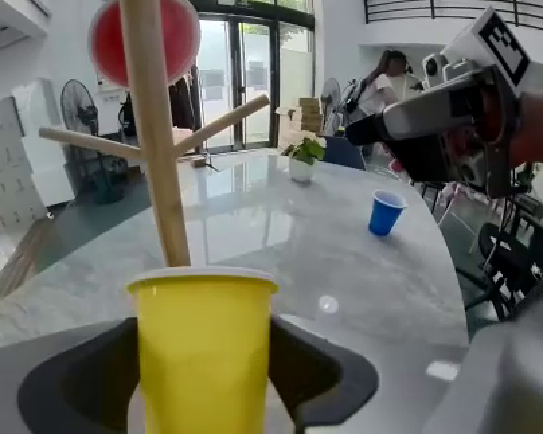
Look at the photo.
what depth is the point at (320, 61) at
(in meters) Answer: 3.680 meters
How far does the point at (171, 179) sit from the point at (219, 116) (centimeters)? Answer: 376.8 centimeters
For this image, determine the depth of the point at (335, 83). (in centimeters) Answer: 368.6 centimeters
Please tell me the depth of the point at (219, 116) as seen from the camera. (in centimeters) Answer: 333.1 centimeters
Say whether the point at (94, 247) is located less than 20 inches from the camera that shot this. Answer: yes
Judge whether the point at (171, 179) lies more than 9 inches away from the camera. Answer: no
